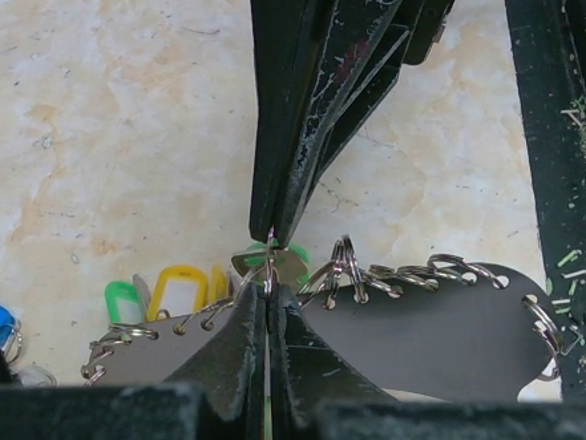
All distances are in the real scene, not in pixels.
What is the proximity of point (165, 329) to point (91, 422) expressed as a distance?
0.139 metres

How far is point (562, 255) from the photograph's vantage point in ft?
0.825

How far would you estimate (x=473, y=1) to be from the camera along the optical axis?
331 millimetres

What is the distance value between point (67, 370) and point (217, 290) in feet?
0.247

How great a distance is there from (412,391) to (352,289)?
3.5 centimetres

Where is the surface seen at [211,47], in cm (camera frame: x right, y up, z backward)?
(-5.2, 11.0, -33.0)

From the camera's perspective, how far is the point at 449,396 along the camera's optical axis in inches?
5.97

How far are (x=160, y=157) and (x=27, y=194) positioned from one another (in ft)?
0.251

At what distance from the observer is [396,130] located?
28.0 centimetres

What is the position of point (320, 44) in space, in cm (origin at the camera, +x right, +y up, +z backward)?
(0.7, 4.5, -13.6)

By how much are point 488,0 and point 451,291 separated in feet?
0.824

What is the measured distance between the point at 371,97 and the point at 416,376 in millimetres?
91

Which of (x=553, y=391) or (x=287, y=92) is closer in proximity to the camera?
(x=287, y=92)

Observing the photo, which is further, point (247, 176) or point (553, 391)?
point (247, 176)

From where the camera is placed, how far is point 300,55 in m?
0.136

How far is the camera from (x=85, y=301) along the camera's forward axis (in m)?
0.241

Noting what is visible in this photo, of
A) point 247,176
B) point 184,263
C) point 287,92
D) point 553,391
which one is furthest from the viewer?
point 247,176

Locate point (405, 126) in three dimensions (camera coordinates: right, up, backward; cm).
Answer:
(6.0, 5.0, -28.2)

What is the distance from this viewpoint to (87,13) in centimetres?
36.2

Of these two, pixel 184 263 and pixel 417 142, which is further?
pixel 417 142

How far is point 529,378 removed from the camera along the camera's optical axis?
0.488ft

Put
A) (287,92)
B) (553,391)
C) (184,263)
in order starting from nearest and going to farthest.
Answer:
1. (287,92)
2. (553,391)
3. (184,263)

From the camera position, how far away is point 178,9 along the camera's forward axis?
0.355 meters
